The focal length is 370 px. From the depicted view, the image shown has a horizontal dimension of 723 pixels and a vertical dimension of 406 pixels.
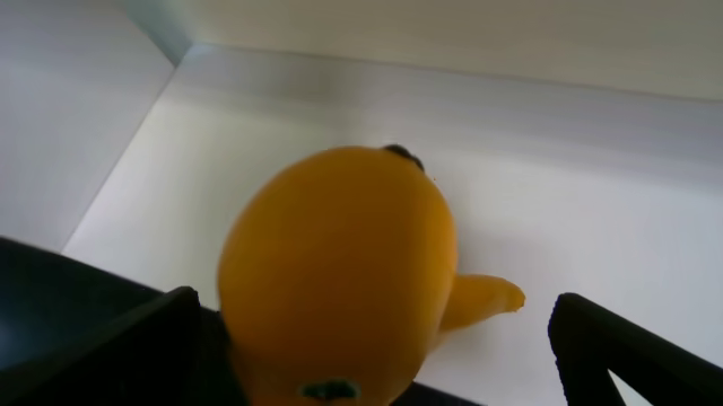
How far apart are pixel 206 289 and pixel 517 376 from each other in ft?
0.586

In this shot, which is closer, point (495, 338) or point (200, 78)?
point (495, 338)

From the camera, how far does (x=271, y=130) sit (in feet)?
0.883

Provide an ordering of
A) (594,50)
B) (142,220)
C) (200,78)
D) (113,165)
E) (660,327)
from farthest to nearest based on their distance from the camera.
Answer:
(200,78), (113,165), (142,220), (594,50), (660,327)

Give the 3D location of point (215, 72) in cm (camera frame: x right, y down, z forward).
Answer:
(-11.6, -11.1, 30.7)

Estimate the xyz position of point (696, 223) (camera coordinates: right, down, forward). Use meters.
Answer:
(0.179, 0.010, 0.189)

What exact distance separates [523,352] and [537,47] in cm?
17.5

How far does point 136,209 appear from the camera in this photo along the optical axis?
260mm

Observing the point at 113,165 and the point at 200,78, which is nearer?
the point at 113,165

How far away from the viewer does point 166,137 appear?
0.286 meters

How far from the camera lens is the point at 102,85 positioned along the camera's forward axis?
251 millimetres

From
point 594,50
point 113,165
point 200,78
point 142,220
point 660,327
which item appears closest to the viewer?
point 660,327

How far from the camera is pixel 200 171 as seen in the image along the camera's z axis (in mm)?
265

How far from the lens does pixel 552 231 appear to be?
0.659 ft

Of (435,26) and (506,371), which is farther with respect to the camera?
(435,26)

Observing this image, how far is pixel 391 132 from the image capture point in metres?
0.249

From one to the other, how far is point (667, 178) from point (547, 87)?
0.087m

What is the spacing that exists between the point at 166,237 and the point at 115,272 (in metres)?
0.039

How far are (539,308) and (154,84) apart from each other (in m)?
0.312

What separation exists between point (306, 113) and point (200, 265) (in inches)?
5.08

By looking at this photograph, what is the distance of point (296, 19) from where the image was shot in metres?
0.261

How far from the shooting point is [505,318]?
0.187 m

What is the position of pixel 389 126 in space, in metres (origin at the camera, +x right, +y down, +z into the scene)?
(0.024, -0.053, 0.251)
